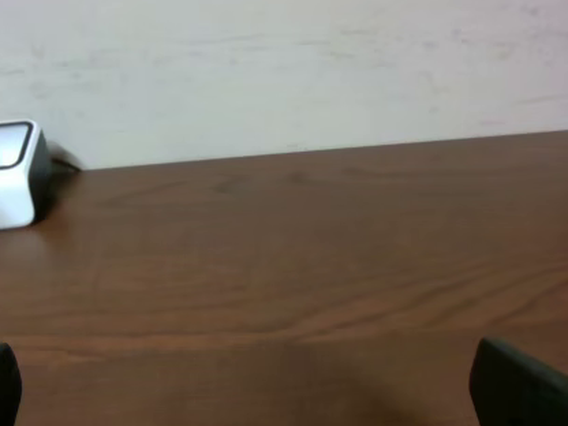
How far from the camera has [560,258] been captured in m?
0.389

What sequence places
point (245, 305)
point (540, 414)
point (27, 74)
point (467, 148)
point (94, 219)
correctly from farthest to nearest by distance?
1. point (467, 148)
2. point (27, 74)
3. point (94, 219)
4. point (245, 305)
5. point (540, 414)

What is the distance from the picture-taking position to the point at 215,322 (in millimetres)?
328

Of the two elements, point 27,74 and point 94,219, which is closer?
point 94,219

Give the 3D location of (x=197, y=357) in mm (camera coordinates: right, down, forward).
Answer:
(-60, 99, 299)

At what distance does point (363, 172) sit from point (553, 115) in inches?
11.17

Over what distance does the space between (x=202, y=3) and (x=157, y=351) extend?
0.390 meters

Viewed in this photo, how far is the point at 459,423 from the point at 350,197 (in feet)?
0.887

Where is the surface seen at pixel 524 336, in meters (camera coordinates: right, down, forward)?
(0.162, 0.084, 0.314)

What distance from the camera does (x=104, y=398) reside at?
27.0 cm

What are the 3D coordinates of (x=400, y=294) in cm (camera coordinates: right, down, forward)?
(9.0, 6.3, 35.3)

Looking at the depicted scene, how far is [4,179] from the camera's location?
428mm

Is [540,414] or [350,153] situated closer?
[540,414]

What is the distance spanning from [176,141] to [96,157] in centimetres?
11.2

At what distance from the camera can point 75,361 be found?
295mm

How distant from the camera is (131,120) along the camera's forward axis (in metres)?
0.555

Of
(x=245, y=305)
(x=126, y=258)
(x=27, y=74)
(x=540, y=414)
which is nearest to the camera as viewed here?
(x=540, y=414)

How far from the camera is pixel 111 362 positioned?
29.5 centimetres

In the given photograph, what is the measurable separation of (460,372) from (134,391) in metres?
0.208

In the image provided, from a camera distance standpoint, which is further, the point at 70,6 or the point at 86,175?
the point at 86,175

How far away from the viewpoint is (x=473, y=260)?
38.9 centimetres

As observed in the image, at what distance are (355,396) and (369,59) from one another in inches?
16.37

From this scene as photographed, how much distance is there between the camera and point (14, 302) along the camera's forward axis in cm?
34.8
